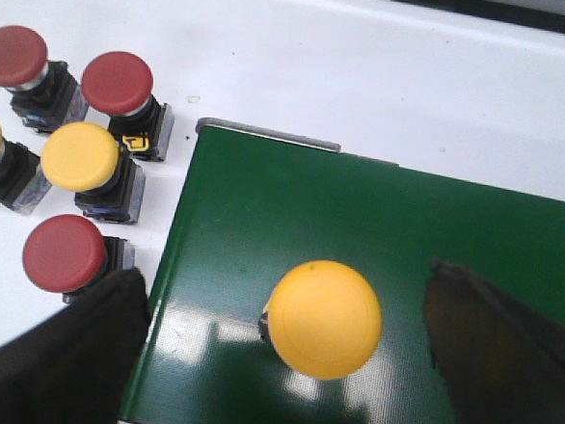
Of the smooth domed mushroom cap at (323,318) and point (557,52), nearest the camera position is the smooth domed mushroom cap at (323,318).
Of point (410,5) and point (72,306), nearest the camera position is point (72,306).
Of point (272,390) and point (326,120), nearest the camera position is point (272,390).
Of point (107,331) and point (299,190), nearest the camera position is point (107,331).
The straight-line distance between point (299,190) and the smooth domed mushroom cap at (323,318) is 9.9 cm.
